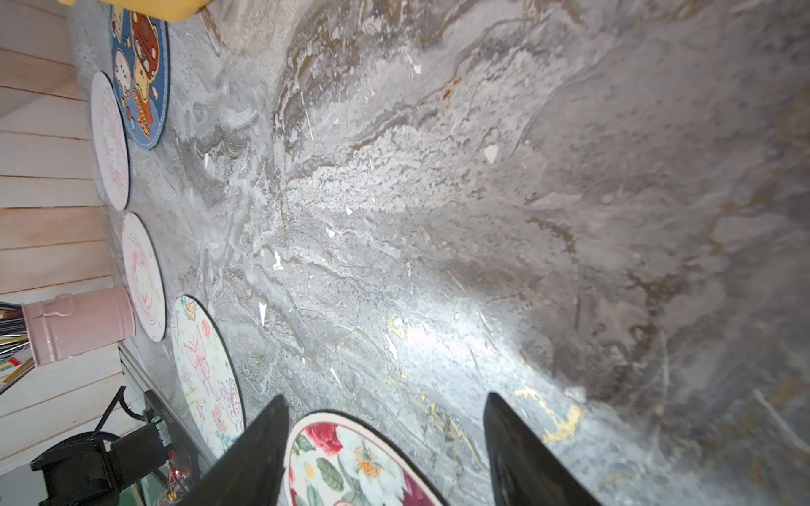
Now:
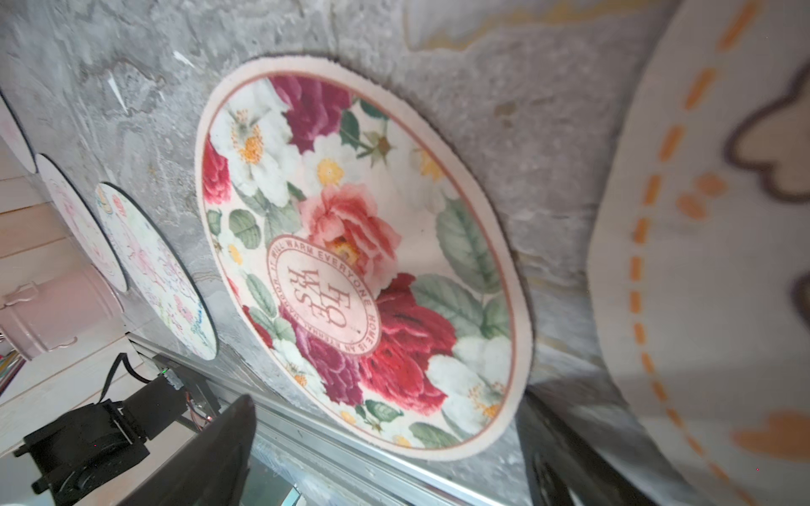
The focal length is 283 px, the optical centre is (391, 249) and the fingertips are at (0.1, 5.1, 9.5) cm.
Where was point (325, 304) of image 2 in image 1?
out of view
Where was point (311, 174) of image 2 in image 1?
out of view
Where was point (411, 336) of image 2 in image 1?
out of view
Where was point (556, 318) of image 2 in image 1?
out of view
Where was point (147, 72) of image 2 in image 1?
[300, 343]
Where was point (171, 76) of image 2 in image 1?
[320, 368]
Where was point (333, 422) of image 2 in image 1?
out of view
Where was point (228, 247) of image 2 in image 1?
[305, 462]
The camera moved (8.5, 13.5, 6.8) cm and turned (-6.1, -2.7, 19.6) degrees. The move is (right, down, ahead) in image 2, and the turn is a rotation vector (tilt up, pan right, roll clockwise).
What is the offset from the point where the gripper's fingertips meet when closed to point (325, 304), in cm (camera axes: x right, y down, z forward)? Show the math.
In image 1: out of view, so can't triangulate
Depth ≈ 13.6 cm
Right of the camera = (x - centre x) * depth / focal length = (325 - 391) * 13.6 / 283 = -3.2 cm
Down from the camera = (y - centre y) * depth / focal length = (304 - 249) * 13.6 / 283 = 2.6 cm
From the fingertips = (right, down, depth) - fingertips = (-3.2, 2.6, 13.6) - (0.1, 5.1, 9.5) = (-3.3, -2.5, 4.1) cm
Between the fingers? no
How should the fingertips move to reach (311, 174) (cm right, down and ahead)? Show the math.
In image 1: out of view, so can't triangulate
Depth ≈ 10.5 cm
Right of the camera ≈ -3.0 cm
Down from the camera ≈ -2.6 cm
From the fingertips = (right, down, depth) - fingertips = (-3.0, -2.6, 10.5) - (0.1, 5.1, 9.5) = (-3.1, -7.7, 1.0) cm
Between the fingers? no
